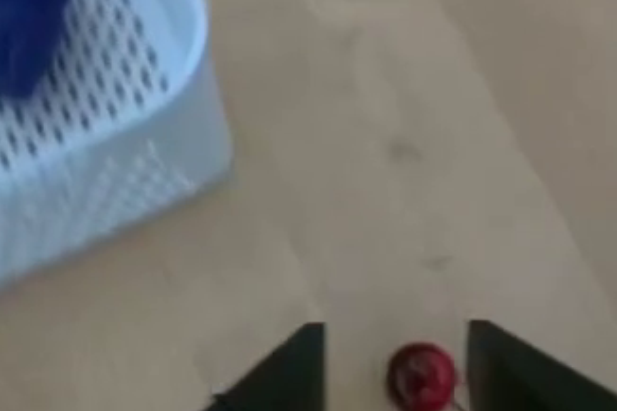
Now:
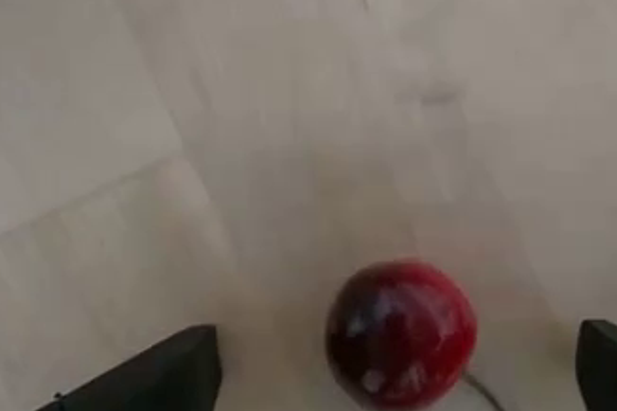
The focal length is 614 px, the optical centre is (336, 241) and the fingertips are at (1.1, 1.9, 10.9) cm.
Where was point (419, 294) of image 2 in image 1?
[429, 356]
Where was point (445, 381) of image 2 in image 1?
[444, 400]
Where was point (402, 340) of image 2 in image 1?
[421, 378]
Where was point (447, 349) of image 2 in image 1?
[443, 382]
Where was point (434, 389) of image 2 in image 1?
[438, 404]
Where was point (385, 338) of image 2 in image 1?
[413, 379]
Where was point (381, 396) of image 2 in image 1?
[413, 409]
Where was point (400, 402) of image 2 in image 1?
[421, 410]
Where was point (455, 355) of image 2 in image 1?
[447, 386]
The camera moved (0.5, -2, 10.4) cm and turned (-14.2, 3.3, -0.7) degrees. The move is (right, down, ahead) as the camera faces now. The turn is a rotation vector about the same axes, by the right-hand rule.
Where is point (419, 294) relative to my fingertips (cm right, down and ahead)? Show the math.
In image 1: (429, 356)
Lens distortion: small
With the camera's turn undone = (429, 356) rotated by (14.2, -3.3, 0.7) degrees = (391, 203)
Disparity in y = 203 - 294 = -91 px
Pixels from centre = 203 - 241 = -38 px
Depth = (focal length * move down - pixels from centre * move ahead) / disparity = (614 * (-2) - (-38) * 10.4) / (-91) = (-1228 - (-395.2)) / (-91) = -832.8 / (-91) = 9.2 cm
Right of the camera = (x - centre x) * depth / focal length = (419 - 336) * 9.2 / 614 = 1.2 cm
Down from the camera = (y - centre y) * depth / focal length = (294 - 241) * 9.2 / 614 = 0.8 cm
Offset = (right, down, depth) - fingertips = (1.2, 0.8, 9.2) - (1.1, 1.9, 10.9) = (0.1, -1.1, -1.7) cm
If I closed now, would that point be between the fingertips? maybe
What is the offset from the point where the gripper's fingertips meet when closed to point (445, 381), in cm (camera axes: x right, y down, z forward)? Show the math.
In image 1: (444, 400)
Lens distortion: small
With the camera's turn undone = (444, 400) rotated by (14.2, -3.3, 0.7) degrees = (404, 245)
Disparity in y = 245 - 381 = -136 px
Pixels from centre = 245 - 241 = 4 px
Depth = (focal length * move down - pixels from centre * move ahead) / disparity = (614 * (-2) - 4 * 10.4) / (-136) = (-1228 - 41.6) / (-136) = -1269.6 / (-136) = 9.3 cm
Right of the camera = (x - centre x) * depth / focal length = (445 - 336) * 9.3 / 614 = 1.7 cm
Down from the camera = (y - centre y) * depth / focal length = (381 - 241) * 9.3 / 614 = 2.1 cm
Offset = (right, down, depth) - fingertips = (1.7, 2.1, 9.3) - (1.1, 1.9, 10.9) = (0.6, 0.2, -1.6) cm
If I closed now, would that point be between the fingertips? yes
